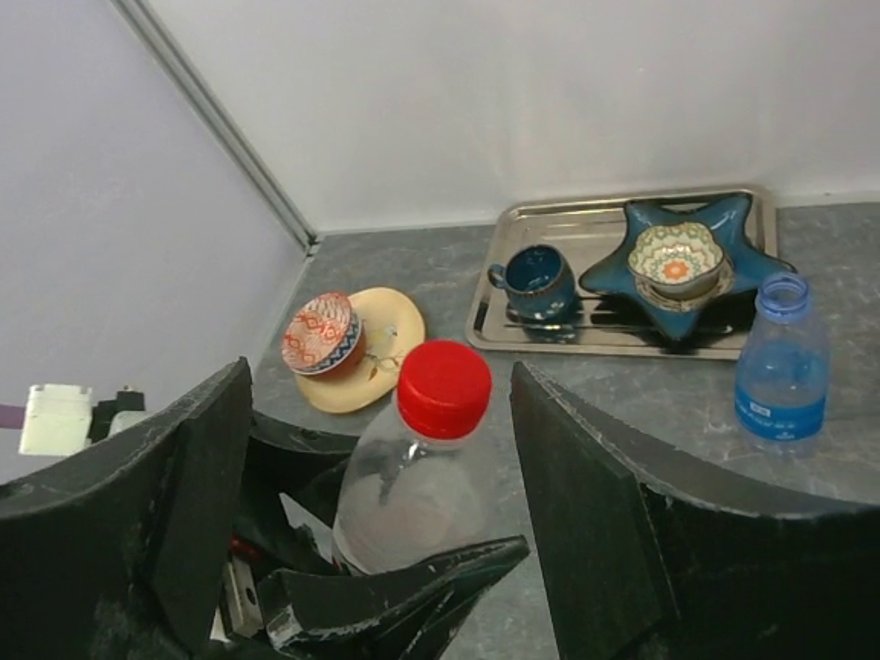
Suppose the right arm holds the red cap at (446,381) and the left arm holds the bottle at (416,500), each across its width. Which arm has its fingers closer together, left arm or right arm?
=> Right arm
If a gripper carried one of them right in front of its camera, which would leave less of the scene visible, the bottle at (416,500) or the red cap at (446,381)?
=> The bottle
